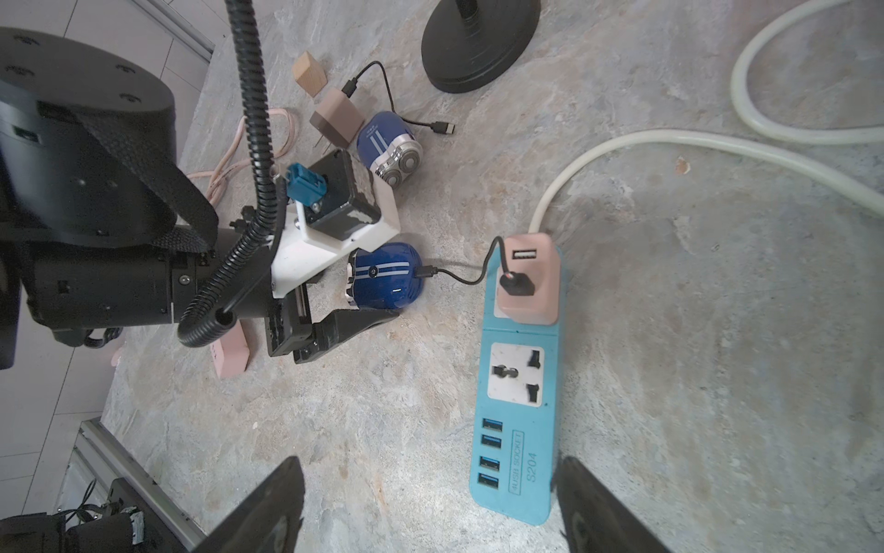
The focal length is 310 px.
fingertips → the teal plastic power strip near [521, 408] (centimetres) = 11.6
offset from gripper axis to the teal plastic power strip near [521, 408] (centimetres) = right 5.7, then down 5.9
